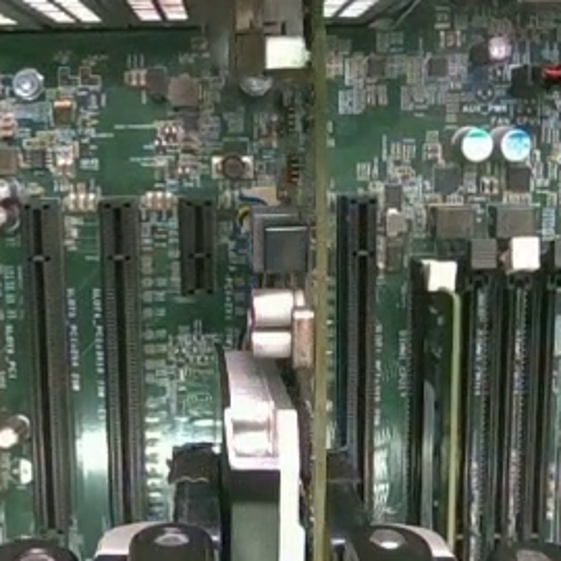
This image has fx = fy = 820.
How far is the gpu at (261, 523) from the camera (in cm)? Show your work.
Real size: about 1.2 cm
Opposite edges: (228, 524), (300, 522)
Apparent size = sqrt((300 - 228)^2 + (524 - 522)^2) = 72 px
Distance from the camera = focal length * real size / apparent size = 820 * 1.2 / 72 = 13.7 cm
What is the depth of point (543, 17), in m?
0.21
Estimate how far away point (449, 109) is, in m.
0.21
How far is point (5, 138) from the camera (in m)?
0.21
